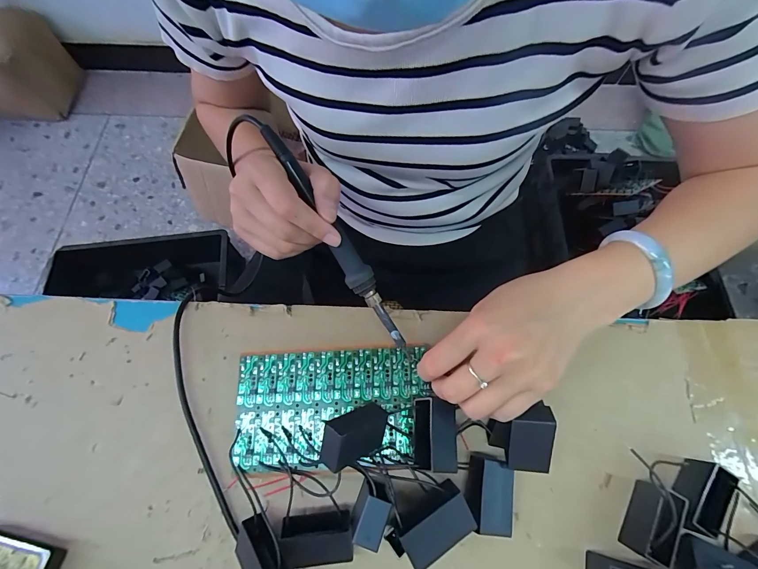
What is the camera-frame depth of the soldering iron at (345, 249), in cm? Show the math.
Opposite edges: (277, 135), (397, 346)
Real size across the view ≈ 18.9 cm
Apparent size = √((397 − 277)² + (346 − 135)²) = 243 px
Focal length ≈ 340 px
Distance = focal length × real size / apparent size = 340 × 18.9 / 243 = 26.4 cm
